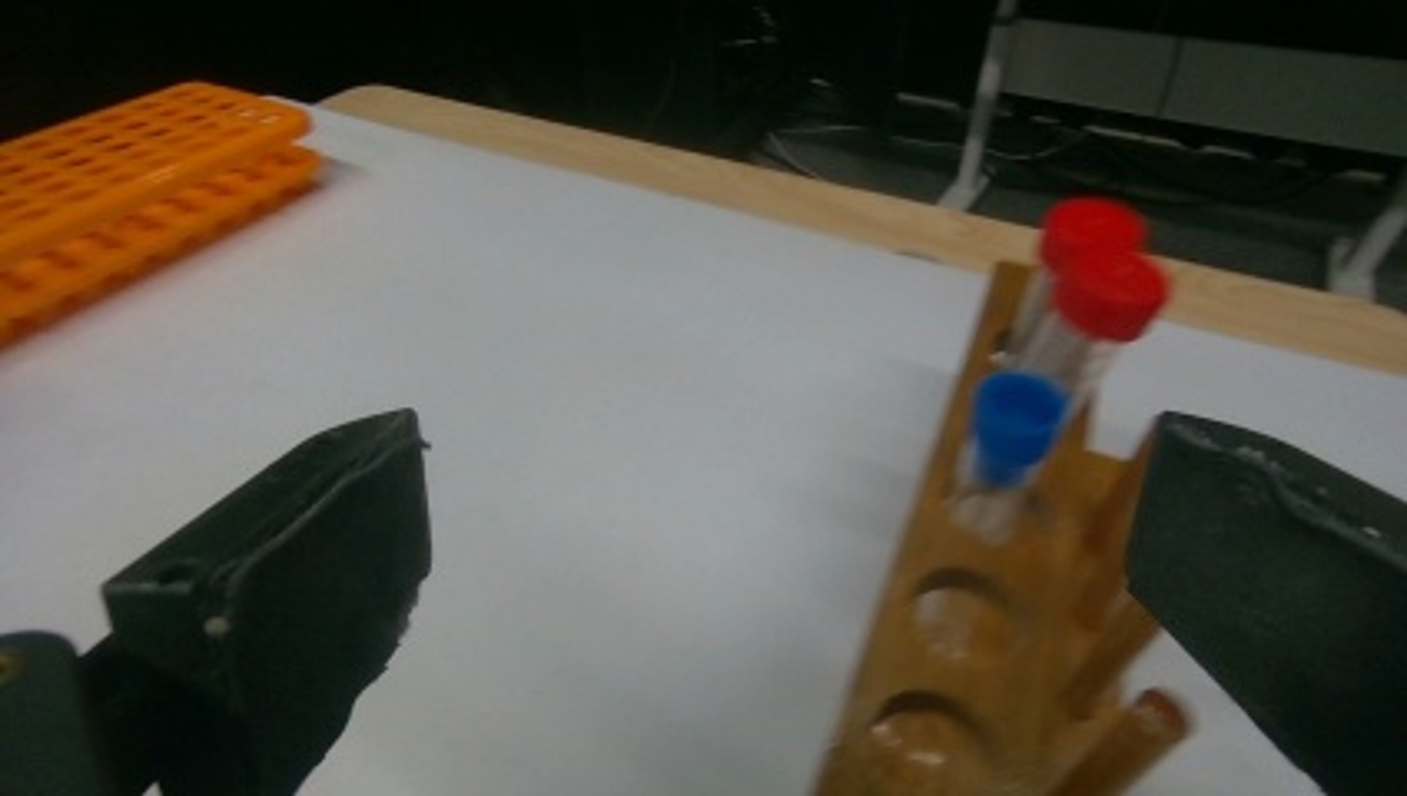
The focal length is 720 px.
At its longest, the blue cap at [1017, 412] measures roughly 0.02 metres.
For the red cap at [1110, 286], the width is 0.02 metres.
The camera sees the orange rack at [131, 184] at a depth of 0.38 metres.
